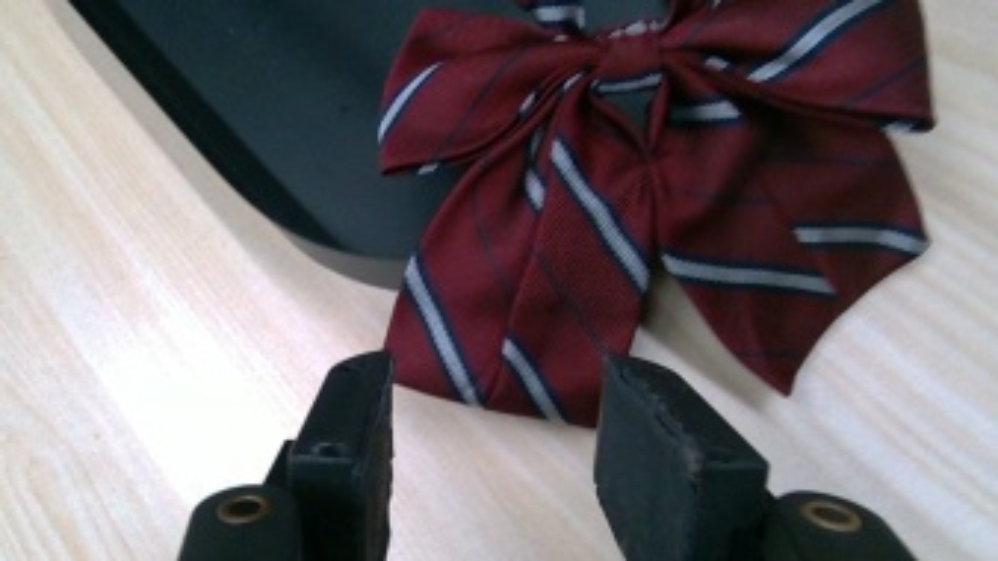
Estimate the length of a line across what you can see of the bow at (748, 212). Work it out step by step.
Real span: about 12.4 cm
Edges: (438, 212), (919, 212)
Span in pixels = 919 - 438 = 481 px
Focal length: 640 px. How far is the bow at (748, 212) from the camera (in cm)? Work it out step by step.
Depth = focal length * real span / span in pixels = 640 * 12.4 / 481 = 16.5 cm
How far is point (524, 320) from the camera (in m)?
0.165
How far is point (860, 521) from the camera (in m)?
0.066
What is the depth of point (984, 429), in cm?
15.9
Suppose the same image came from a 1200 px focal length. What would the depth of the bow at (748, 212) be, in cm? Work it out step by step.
Depth = focal length * real span / span in pixels = 1200 * 12.4 / 481 = 30.9 cm
